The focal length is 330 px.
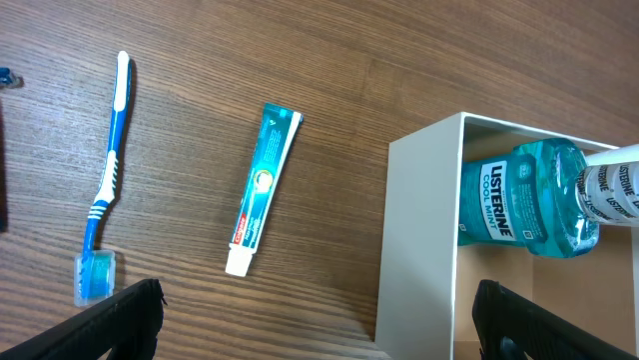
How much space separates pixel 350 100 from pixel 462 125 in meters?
0.12

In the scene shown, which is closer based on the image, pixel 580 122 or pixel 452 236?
pixel 452 236

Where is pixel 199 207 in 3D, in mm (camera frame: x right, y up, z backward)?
(-97, -21, -258)

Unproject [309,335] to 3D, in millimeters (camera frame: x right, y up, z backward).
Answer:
(-10, -130, -271)

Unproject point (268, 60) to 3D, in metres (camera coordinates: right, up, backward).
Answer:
(-0.047, 0.107, -0.289)

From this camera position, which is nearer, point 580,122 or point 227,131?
point 227,131

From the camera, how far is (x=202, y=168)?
262 millimetres

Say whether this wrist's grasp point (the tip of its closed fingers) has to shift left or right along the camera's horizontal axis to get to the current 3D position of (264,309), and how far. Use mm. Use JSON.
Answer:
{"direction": "left", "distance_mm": 45}

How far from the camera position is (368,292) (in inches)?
11.44

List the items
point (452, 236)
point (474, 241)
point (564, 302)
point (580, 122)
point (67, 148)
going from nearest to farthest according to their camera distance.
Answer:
1. point (452, 236)
2. point (67, 148)
3. point (474, 241)
4. point (564, 302)
5. point (580, 122)

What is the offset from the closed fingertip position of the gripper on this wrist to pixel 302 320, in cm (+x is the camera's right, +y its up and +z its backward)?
(-1.4, -8.3, -17.6)

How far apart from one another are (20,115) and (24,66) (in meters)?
0.04

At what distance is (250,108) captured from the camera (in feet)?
0.92

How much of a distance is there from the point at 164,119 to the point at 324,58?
0.15 m

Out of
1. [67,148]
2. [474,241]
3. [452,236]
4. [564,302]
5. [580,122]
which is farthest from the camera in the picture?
[580,122]

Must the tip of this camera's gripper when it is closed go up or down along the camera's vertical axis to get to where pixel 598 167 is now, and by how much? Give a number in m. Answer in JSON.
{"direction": "up", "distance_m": 0.041}

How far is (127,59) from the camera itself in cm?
24.7

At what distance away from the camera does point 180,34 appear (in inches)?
10.60

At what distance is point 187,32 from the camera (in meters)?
0.27

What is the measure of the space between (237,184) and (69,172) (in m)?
0.12

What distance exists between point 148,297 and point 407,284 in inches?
7.99

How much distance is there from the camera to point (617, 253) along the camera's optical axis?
272 millimetres

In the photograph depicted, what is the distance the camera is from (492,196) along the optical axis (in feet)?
0.76

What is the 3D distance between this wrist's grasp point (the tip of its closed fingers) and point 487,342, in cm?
4.8

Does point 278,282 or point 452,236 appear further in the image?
point 278,282

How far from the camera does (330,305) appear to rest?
0.917 feet

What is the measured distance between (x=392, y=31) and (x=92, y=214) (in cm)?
31.2
